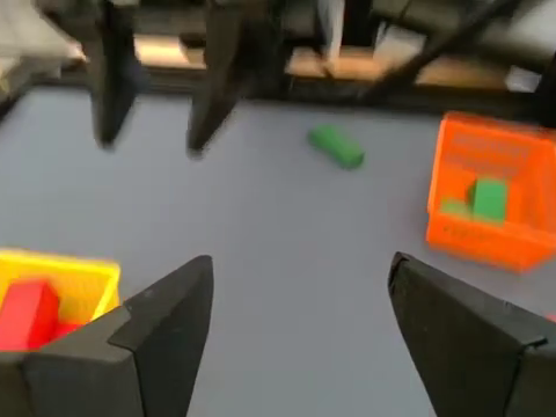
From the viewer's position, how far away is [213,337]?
1.004 feet

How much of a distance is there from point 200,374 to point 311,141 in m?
0.309

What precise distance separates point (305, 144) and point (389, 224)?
0.515 feet

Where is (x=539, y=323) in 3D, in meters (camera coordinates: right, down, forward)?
(0.046, 0.020, 0.066)

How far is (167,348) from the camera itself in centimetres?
7.3

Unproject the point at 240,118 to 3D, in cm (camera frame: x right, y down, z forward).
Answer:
(-5.3, -12.5, 52.3)

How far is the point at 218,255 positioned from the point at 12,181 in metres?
0.280

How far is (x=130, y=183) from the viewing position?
0.431 m

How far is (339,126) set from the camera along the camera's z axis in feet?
1.673

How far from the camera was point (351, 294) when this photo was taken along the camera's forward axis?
1.097ft

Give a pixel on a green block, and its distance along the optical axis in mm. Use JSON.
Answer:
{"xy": [490, 197], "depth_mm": 386}

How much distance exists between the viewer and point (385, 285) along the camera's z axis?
1.120 feet

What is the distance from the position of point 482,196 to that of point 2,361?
0.425m

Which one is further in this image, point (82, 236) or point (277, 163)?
point (277, 163)

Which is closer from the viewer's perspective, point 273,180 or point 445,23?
point 273,180

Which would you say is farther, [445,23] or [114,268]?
[445,23]

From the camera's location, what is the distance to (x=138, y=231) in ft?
1.255

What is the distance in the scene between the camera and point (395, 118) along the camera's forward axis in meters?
0.523
